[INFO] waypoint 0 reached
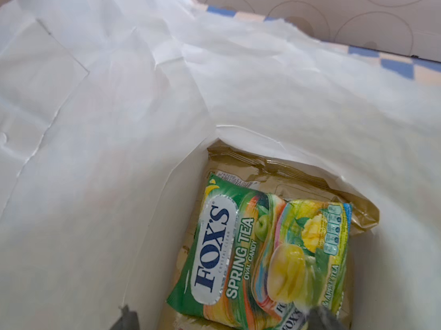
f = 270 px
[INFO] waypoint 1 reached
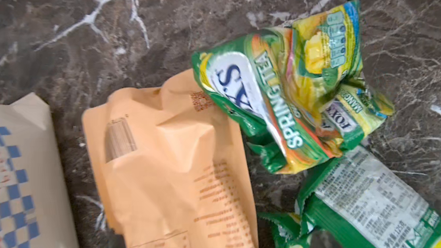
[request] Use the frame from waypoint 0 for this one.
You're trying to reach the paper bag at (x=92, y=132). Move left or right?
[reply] left
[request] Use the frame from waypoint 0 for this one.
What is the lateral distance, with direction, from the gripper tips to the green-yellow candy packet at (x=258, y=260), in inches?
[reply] 1.2 inches to the right
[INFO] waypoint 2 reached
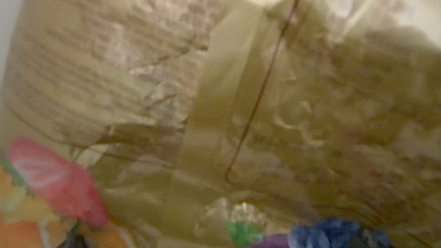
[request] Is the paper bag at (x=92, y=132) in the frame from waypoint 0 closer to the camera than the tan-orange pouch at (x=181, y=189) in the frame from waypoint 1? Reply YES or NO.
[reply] YES
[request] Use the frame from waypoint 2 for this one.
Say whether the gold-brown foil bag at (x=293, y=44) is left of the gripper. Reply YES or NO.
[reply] NO
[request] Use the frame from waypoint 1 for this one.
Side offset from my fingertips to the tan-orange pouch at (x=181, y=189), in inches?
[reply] 1.3 inches to the left
